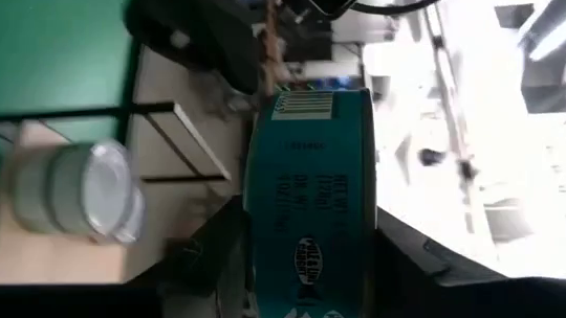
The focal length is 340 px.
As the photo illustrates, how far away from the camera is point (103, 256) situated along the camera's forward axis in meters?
0.393

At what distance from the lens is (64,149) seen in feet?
0.919

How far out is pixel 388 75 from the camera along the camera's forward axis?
3.806 m

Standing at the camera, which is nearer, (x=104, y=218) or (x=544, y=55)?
(x=104, y=218)

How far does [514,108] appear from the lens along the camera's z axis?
302.2 centimetres

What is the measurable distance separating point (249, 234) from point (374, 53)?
4.153 m

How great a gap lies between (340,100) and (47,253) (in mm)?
328

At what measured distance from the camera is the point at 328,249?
0.281 ft

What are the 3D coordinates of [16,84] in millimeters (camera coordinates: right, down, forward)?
(-267, -75, 330)

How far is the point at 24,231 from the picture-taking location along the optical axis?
281 millimetres

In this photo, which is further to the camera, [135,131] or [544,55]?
[544,55]

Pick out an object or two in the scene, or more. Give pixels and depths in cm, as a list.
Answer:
- teal can (310,221): 8.6 cm

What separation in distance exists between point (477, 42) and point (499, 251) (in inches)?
76.50

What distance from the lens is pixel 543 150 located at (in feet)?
9.464

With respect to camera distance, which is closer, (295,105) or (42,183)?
(295,105)

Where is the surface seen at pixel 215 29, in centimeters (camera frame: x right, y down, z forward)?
(-3.0, -5.7, 15.0)

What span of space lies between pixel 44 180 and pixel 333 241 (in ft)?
0.889

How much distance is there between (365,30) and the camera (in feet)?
12.697
